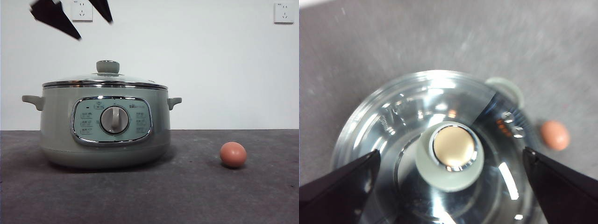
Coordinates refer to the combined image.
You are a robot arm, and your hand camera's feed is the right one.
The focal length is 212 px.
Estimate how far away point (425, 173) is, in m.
0.206
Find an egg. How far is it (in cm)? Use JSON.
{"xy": [555, 135], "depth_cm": 39.7}
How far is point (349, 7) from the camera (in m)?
0.505
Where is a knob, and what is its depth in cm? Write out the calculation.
Location: (453, 154)
Edge pixels: (439, 131), (468, 162)
Size in the image = sqrt((468 - 439)^2 + (162 - 131)^2) = 42 px
Physical size: about 3.9 cm
Depth = focal length * physical size / size in the image = 212 * 3.9 / 42 = 19.7 cm
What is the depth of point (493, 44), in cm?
51.6
